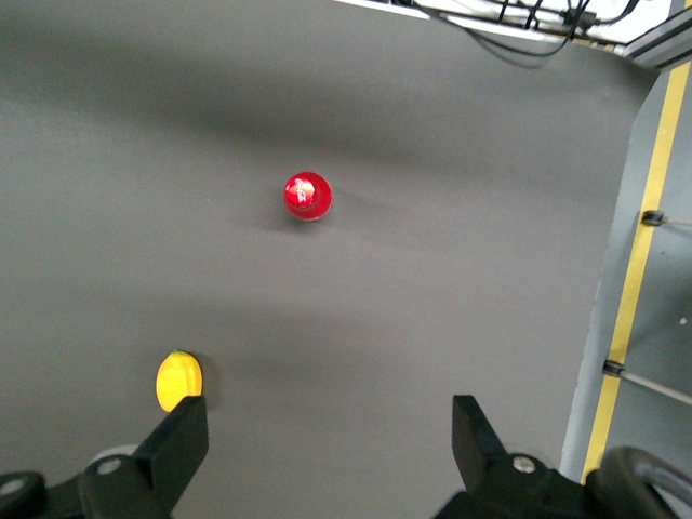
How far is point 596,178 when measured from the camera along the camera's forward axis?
0.555 m

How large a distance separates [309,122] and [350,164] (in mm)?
75

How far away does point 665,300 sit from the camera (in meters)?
1.287

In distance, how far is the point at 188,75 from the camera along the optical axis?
0.525m

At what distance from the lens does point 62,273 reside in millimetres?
542

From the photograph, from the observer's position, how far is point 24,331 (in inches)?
21.53

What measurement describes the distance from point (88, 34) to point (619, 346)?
1512 mm

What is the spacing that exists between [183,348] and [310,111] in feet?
1.167

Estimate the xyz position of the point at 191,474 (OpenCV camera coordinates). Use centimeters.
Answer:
(-4.8, 6.4, 12.4)

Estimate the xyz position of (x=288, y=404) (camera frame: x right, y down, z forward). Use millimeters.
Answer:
(-86, 199, 569)

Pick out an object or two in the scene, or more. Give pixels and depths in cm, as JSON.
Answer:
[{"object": "coke bottle", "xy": [308, 196], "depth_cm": 36.7}]

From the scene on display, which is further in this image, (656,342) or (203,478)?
(656,342)

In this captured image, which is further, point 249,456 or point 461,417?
point 249,456

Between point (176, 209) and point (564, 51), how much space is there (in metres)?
0.547

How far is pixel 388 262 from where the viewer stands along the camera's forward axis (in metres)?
0.556

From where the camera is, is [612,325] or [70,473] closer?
[70,473]

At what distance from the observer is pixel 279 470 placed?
57.7 centimetres

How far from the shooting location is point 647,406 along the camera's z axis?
1.306 m
